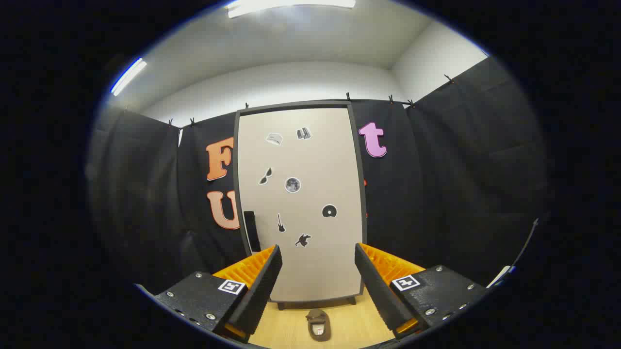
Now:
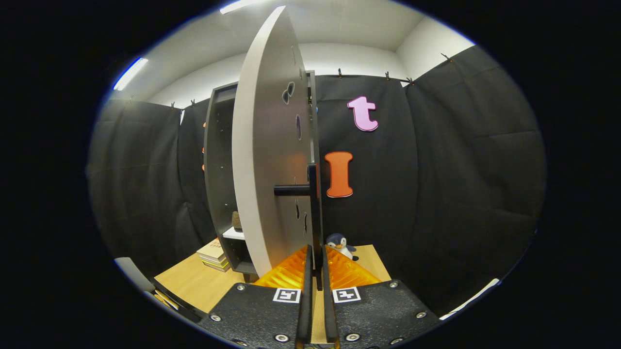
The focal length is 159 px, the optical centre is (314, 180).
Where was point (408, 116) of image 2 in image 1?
[411, 140]
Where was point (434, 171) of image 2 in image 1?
[435, 188]
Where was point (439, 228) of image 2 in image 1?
[443, 236]
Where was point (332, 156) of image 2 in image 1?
hidden
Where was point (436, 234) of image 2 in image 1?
[440, 242]
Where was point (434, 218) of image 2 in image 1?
[438, 228]
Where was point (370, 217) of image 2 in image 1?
[383, 234]
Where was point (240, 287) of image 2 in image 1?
on the gripper
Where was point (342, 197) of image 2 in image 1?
hidden
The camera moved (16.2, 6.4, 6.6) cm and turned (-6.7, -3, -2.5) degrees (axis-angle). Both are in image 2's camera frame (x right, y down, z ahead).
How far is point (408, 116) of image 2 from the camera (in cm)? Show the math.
Same point in image 1: (411, 140)
Lens distortion: too large to triangulate
Depth ≈ 81.4 cm
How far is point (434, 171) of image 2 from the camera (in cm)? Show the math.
Same point in image 1: (435, 188)
Lens distortion: too large to triangulate
Depth ≈ 77.4 cm
